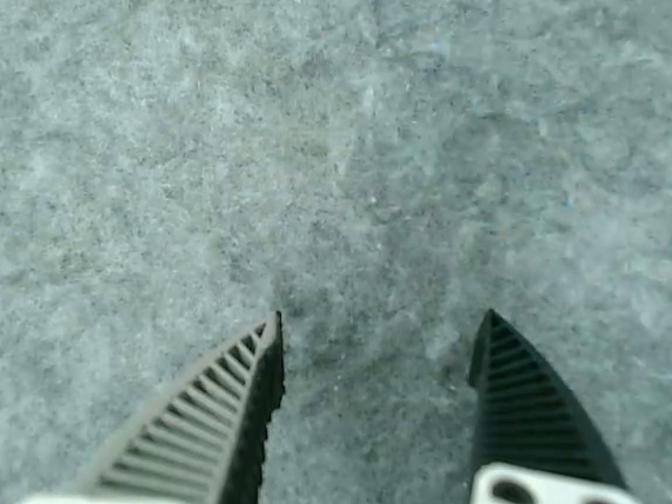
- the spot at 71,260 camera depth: 17.1 cm
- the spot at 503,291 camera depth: 15.3 cm
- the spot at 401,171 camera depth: 16.4 cm
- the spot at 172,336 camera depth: 16.2 cm
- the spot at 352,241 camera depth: 16.1 cm
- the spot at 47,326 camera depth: 16.8 cm
